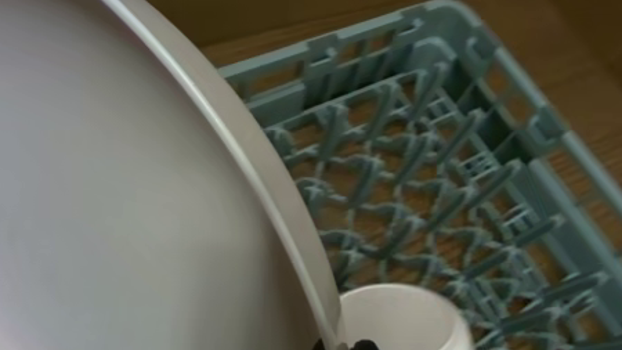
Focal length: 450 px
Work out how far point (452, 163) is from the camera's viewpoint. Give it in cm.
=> It's 42.2 centimeters away.
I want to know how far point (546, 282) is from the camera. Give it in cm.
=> The depth is 38.3 centimeters.
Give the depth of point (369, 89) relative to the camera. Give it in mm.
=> 436 millimeters or so.
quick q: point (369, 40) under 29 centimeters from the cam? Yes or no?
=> no
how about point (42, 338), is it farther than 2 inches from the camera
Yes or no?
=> yes
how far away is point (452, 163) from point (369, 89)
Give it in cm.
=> My estimate is 10.7 centimeters.
